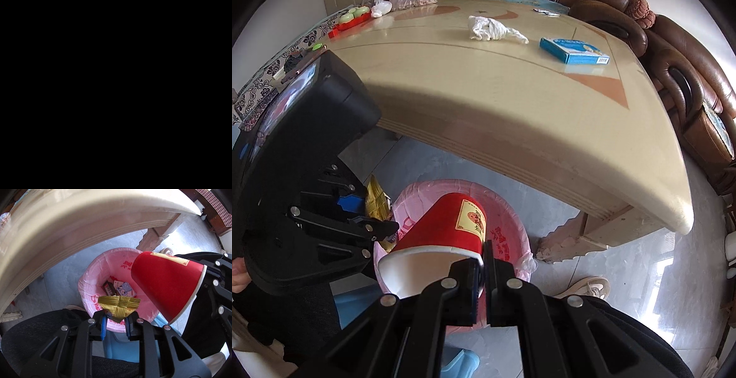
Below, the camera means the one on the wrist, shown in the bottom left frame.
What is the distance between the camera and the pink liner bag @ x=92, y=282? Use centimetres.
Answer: 29.8 centimetres.
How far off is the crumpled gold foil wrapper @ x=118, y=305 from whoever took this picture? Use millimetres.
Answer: 82 millimetres.
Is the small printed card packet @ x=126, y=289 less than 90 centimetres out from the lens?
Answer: Yes.
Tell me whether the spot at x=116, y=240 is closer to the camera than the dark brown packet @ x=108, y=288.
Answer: No.
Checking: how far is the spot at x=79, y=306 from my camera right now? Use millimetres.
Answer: 495 millimetres.
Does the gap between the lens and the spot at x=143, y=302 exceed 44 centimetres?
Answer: No.
